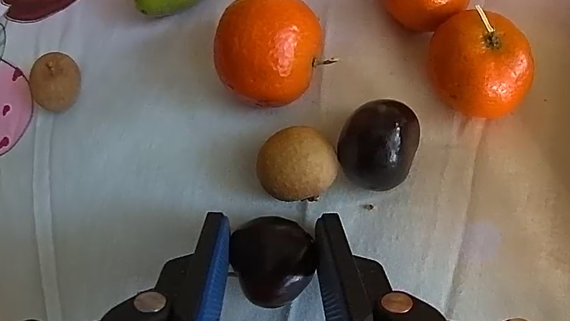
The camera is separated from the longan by 12.3 cm.
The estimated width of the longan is 2.6 cm.
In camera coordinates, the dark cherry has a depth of 11.3 cm.
